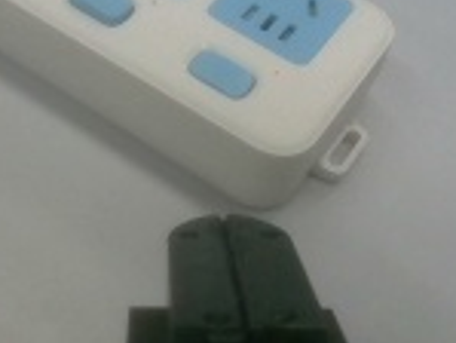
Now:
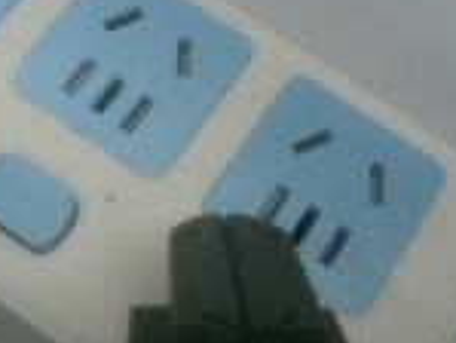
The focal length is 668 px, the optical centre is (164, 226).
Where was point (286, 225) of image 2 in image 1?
[258, 21]
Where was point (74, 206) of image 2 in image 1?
[133, 4]
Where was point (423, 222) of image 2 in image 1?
[341, 26]
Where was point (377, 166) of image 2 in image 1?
[313, 0]
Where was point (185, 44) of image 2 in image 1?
out of view
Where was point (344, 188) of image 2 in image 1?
[293, 8]
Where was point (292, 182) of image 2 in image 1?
[261, 3]
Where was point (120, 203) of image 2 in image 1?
[159, 6]
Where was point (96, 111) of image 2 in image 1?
out of view
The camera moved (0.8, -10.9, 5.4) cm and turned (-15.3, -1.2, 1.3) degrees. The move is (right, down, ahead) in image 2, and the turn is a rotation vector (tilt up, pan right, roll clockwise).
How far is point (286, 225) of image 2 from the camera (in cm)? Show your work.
Same point in image 1: (258, 21)
Lens distortion: small
With the camera's turn undone = (258, 21) rotated by (15.3, 1.2, -1.3) degrees = (278, -201)
Parallax in y = -201 - 225 = -426 px
Pixels from centre = -201 - 226 = -427 px
Depth = (focal length * move down - pixels from centre * move ahead) / parallax = (668 * (-10.9) - (-427) * 5.4) / (-426) = (-7281.2 - (-2305.8)) / (-426) = -4975.4 / (-426) = 11.7 cm
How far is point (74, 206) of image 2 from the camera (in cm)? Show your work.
Same point in image 1: (133, 4)
Lens distortion: small
With the camera's turn undone = (133, 4) rotated by (15.3, 1.2, -1.3) degrees = (136, -218)
Parallax in y = -218 - 206 = -424 px
Pixels from centre = -218 - 226 = -444 px
Depth = (focal length * move down - pixels from centre * move ahead) / parallax = (668 * (-10.9) - (-444) * 5.4) / (-424) = (-7281.2 - (-2397.6)) / (-424) = -4883.6 / (-424) = 11.5 cm
